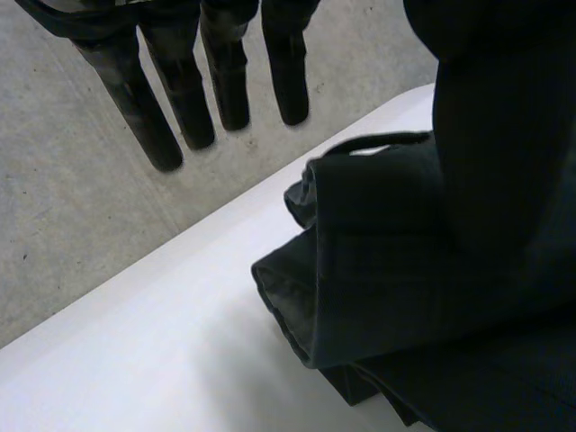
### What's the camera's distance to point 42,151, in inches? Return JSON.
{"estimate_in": 21.0}

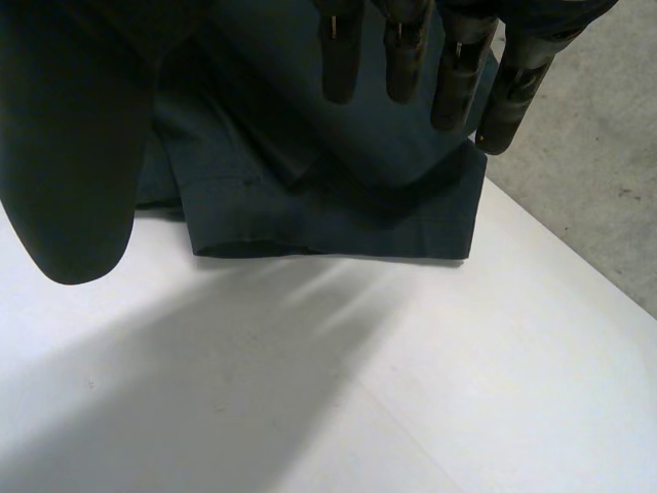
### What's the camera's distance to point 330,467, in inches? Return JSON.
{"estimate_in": 6.5}

